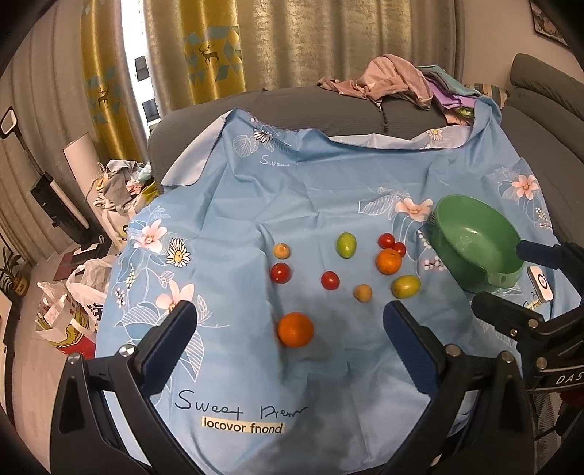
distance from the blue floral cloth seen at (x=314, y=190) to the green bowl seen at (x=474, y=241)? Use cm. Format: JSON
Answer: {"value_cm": 38.3}
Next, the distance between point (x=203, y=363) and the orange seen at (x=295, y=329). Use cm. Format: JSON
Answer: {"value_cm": 13.7}
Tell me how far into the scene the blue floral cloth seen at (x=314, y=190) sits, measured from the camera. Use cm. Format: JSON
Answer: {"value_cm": 50.5}
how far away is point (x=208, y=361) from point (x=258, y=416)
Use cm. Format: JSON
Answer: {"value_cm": 10.1}
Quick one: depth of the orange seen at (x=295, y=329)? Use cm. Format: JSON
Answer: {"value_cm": 25.2}
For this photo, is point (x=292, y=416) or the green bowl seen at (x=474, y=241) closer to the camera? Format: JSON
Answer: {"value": "point (x=292, y=416)"}
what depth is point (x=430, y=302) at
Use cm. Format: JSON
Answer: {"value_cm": 28.3}
